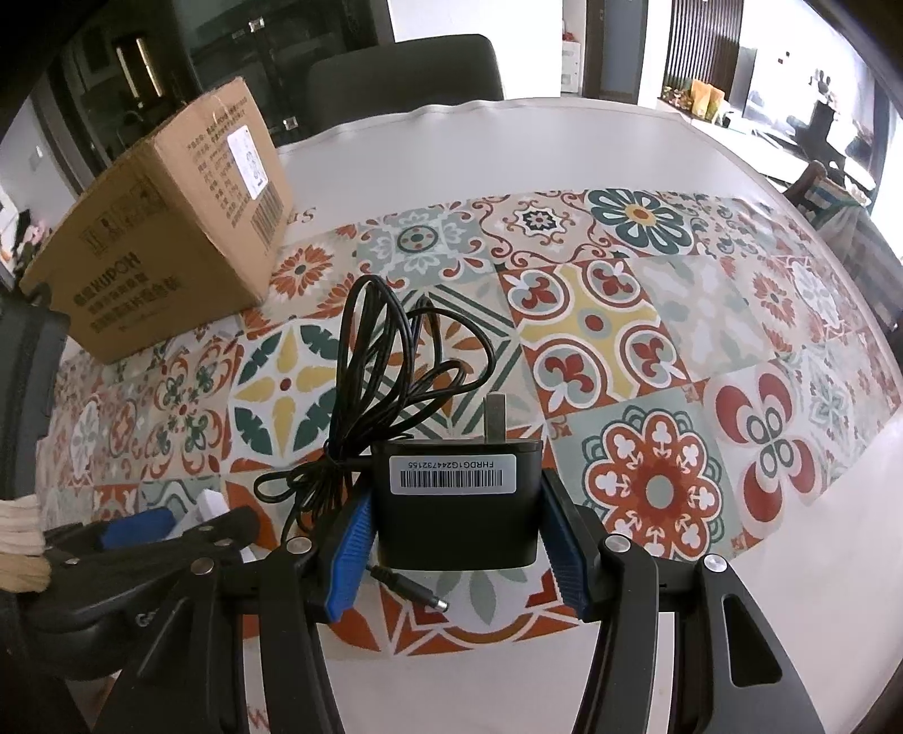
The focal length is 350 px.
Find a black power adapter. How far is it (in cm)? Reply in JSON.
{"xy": [457, 503], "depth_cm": 9.8}
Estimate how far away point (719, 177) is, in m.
0.274
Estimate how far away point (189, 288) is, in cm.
18.3
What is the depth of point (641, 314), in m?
0.187
